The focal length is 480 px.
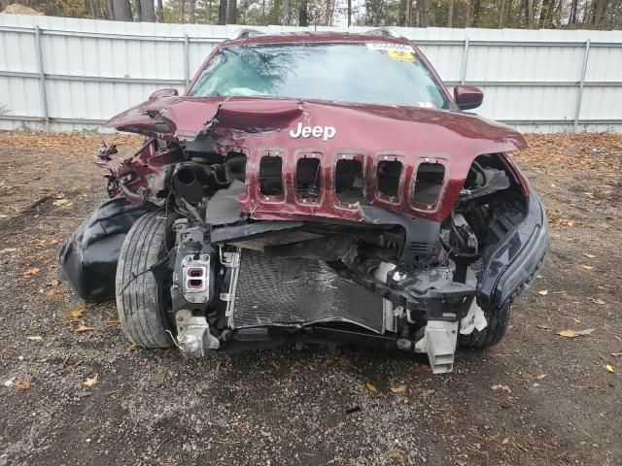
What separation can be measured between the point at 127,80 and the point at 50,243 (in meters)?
7.07

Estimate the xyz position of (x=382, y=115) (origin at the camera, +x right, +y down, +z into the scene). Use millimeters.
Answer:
(341, -564, 2287)

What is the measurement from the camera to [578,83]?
37.1 ft

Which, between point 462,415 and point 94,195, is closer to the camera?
point 462,415

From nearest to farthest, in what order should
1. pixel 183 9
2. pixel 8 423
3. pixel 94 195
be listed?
1. pixel 8 423
2. pixel 94 195
3. pixel 183 9

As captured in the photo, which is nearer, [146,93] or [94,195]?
[94,195]

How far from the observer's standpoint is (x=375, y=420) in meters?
2.34

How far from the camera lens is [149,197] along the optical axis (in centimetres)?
290

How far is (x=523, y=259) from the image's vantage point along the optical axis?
2.29m

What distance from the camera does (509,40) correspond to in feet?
35.8

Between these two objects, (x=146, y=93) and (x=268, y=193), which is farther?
(x=146, y=93)

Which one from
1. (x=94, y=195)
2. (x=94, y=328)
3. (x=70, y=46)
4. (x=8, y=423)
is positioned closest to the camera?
(x=8, y=423)

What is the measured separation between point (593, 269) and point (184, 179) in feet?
12.5

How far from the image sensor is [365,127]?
2152 millimetres

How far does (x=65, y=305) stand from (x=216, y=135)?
201 cm

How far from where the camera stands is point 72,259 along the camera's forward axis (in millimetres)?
3211

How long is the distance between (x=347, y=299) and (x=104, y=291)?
182 centimetres

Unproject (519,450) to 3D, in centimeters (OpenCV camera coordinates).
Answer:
(94, 99, 217)

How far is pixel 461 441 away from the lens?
87.4 inches

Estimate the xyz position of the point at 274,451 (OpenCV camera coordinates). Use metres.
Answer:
(-0.16, 0.98, 2.14)

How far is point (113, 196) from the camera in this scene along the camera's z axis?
12.2 ft

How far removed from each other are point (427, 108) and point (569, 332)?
183 centimetres

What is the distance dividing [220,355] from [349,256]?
1.06 meters
